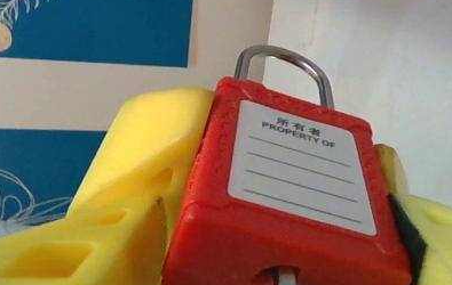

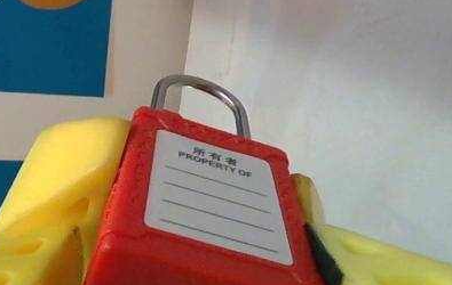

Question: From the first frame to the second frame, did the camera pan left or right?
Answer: right

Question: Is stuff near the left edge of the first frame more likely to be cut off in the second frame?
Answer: yes

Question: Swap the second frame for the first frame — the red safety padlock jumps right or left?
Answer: right

